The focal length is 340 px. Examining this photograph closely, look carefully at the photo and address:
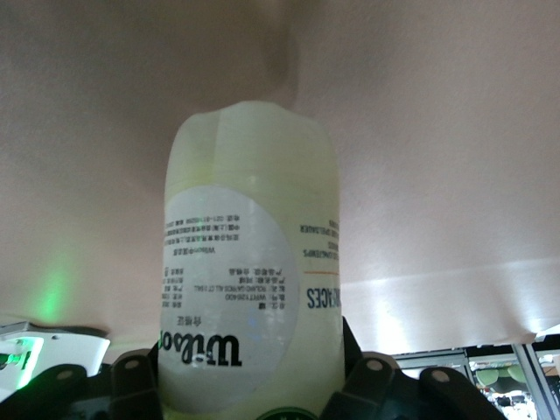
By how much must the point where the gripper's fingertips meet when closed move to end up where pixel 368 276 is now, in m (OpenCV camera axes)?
(0.120, 0.017, 0.268)

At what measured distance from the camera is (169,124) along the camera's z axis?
0.192 meters

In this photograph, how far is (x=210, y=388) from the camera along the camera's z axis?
0.318 ft

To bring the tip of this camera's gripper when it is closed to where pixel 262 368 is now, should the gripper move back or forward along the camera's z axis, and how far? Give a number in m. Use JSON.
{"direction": "back", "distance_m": 0.067}

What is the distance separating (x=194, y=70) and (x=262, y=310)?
0.121 meters

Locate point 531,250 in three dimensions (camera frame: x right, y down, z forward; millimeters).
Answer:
(288, 43, 389)

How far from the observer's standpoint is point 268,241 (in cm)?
10.4

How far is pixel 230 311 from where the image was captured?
0.099m

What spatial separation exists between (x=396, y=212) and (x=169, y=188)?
221 millimetres

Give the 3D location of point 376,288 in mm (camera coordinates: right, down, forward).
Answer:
(133, 105, 478)

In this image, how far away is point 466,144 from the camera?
221mm

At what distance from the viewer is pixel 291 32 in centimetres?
14.9

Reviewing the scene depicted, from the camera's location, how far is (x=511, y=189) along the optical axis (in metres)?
0.271

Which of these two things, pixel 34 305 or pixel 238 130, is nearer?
pixel 238 130

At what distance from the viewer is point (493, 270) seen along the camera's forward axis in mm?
443

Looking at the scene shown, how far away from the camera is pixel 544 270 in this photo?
1.494ft

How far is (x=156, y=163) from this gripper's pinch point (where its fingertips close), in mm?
132

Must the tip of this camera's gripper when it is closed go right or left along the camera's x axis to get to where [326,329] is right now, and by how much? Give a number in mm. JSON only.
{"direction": "right", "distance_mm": 25}

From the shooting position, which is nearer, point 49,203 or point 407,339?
point 49,203

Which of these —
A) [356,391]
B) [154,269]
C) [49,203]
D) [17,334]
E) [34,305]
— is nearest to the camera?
[356,391]

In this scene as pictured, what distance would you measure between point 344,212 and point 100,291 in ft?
1.093

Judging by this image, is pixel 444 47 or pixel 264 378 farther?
pixel 444 47

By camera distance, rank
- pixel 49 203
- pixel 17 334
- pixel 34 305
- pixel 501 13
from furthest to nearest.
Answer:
1. pixel 17 334
2. pixel 34 305
3. pixel 49 203
4. pixel 501 13

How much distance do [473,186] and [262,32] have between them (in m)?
0.207

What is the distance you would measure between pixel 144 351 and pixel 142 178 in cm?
14.0

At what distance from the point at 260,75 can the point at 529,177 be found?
22.4cm

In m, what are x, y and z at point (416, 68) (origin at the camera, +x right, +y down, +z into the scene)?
(0.067, -0.073, 0.169)
